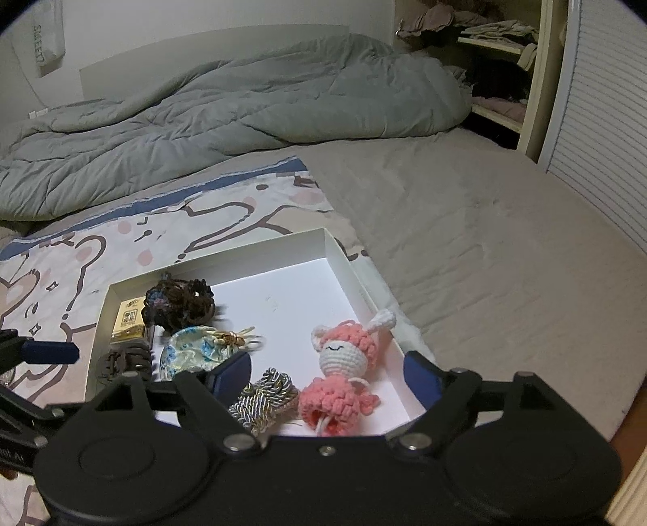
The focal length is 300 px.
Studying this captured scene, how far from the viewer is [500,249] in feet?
1.506

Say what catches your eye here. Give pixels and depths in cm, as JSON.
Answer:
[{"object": "rumpled grey duvet", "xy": [227, 121], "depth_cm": 68.6}]

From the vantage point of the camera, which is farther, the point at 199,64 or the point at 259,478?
the point at 199,64

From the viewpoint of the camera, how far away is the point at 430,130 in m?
0.833

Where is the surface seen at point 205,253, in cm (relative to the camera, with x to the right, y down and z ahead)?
(-19.0, -4.3, 43.1)

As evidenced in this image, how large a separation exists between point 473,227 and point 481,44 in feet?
2.517

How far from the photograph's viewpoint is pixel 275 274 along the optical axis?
1.313 feet

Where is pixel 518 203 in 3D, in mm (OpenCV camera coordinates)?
(420, -173, 561)

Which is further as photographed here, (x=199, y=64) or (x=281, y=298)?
(x=199, y=64)

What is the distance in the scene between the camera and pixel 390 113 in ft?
2.600

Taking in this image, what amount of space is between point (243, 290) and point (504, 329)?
1.132ft

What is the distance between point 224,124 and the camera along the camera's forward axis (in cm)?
68.6

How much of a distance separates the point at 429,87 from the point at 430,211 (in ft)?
1.914

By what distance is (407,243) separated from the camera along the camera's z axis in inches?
18.58

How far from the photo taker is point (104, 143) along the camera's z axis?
0.646 meters

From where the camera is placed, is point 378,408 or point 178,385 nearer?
point 178,385

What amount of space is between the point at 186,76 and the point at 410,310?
107.3 cm

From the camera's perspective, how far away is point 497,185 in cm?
61.3
